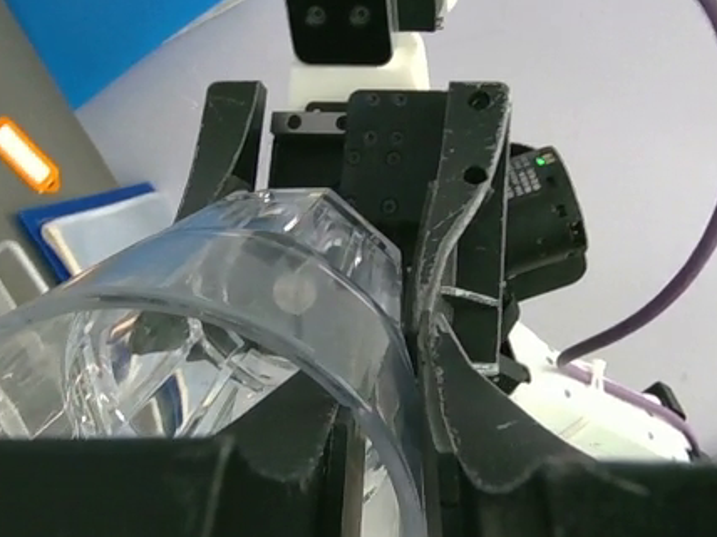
depth of the point at (578, 246)
=> 30.4 centimetres.
Which of the point at (674, 112) or the point at (116, 126) is the shorter distance from the camera?
=> The point at (674, 112).
depth of the point at (312, 383)
=> 10.1 centimetres.
Is the point at (469, 337) less than 27 centimetres away from where the picture was taken?
=> Yes.
How far from the camera would you say the point at (449, 49) is?
=> 71.2 centimetres.
What's the z-distance of the point at (463, 240) from the camera?
=> 21.9 centimetres.
Measure the straight-line distance from the point at (463, 240) to the point at (674, 112).
=> 57.2 centimetres.
From the point at (116, 126), how far is the point at (578, 246)?
=> 68.4 centimetres.
